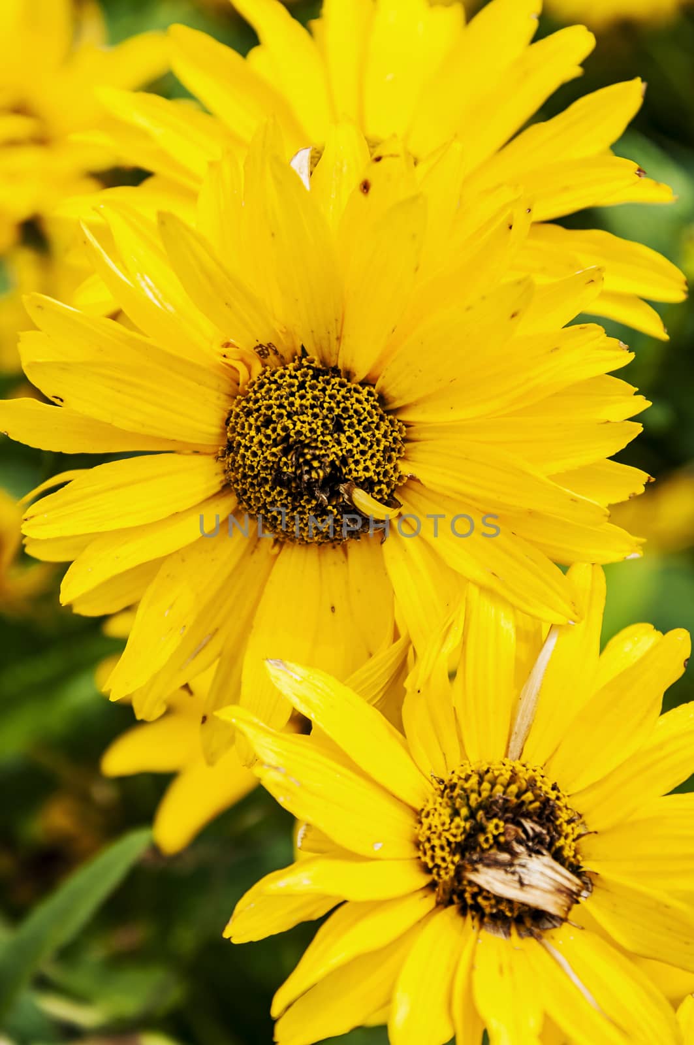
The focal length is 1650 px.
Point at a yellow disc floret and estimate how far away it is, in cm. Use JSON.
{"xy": [311, 452], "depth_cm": 16.4}
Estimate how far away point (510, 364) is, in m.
0.157
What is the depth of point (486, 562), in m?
0.162
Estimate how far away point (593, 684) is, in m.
0.164
